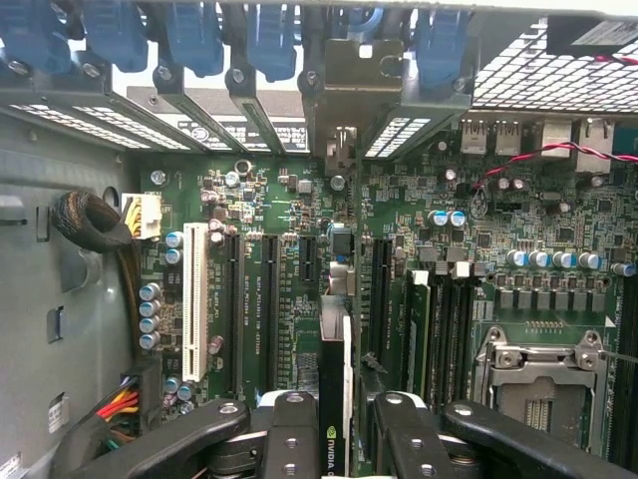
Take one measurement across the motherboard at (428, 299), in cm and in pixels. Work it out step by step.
Real size ≈ 27.2 cm
Edges: (145, 317), (623, 287)
Apparent size = √((623 − 145)² + (317 − 287)²) = 479 px
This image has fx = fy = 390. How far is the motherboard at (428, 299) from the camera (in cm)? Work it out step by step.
Depth = focal length × real size / apparent size = 390 × 27.2 / 479 = 22.1 cm
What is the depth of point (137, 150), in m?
0.209
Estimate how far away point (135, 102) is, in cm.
12.3
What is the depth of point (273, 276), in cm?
22.0
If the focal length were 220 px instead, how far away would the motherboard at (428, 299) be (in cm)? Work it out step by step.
Depth = focal length × real size / apparent size = 220 × 27.2 / 479 = 12.5 cm
